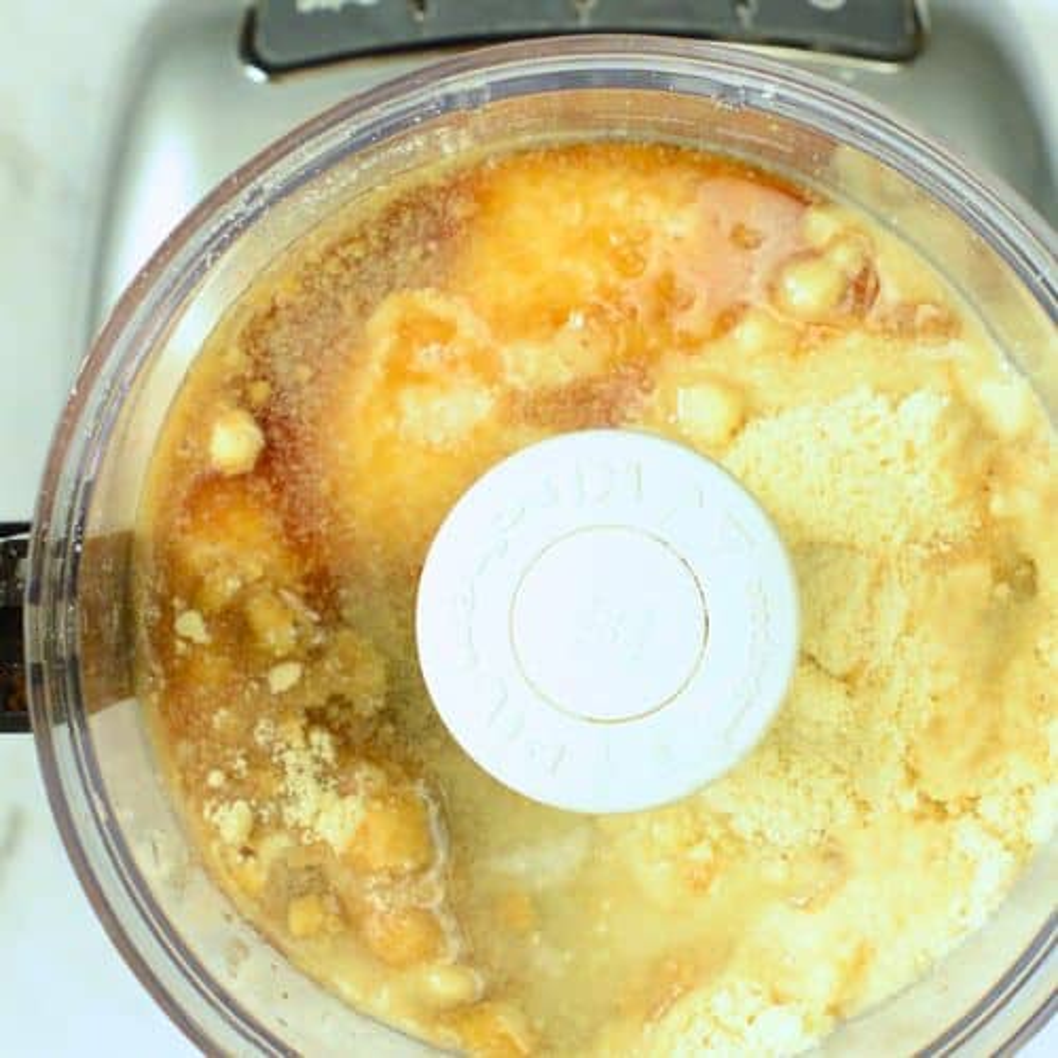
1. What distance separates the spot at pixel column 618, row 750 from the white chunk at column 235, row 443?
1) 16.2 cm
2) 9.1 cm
2) 9.1 cm
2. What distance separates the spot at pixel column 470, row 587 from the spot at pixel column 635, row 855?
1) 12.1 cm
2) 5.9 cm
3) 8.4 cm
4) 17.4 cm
2) 5.9 cm
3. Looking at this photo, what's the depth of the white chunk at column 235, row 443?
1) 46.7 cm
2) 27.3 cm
1) 46.7 cm
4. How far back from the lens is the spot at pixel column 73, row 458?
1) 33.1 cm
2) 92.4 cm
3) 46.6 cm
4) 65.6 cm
3) 46.6 cm
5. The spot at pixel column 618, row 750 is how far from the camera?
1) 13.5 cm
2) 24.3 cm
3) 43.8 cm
3) 43.8 cm
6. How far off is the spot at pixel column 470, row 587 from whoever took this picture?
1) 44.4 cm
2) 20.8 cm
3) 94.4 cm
1) 44.4 cm
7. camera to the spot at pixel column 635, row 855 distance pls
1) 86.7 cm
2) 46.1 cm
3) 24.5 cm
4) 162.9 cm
2) 46.1 cm
